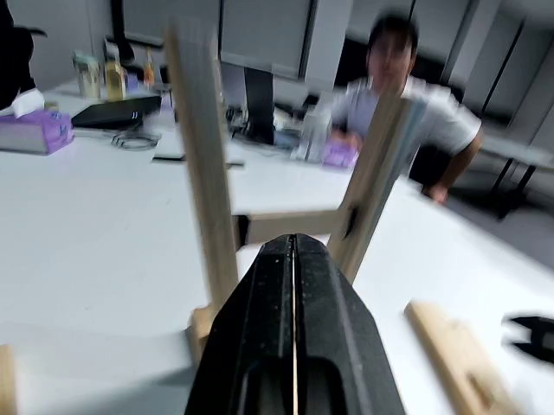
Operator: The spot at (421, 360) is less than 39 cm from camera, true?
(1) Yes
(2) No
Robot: 1
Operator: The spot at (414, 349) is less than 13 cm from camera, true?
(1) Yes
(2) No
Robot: 2
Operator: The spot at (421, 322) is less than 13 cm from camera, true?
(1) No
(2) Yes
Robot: 1
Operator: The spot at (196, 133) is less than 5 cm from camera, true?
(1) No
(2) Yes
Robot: 1
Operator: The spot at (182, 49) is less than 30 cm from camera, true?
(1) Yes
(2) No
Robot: 1
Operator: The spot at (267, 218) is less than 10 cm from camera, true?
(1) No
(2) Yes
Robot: 1
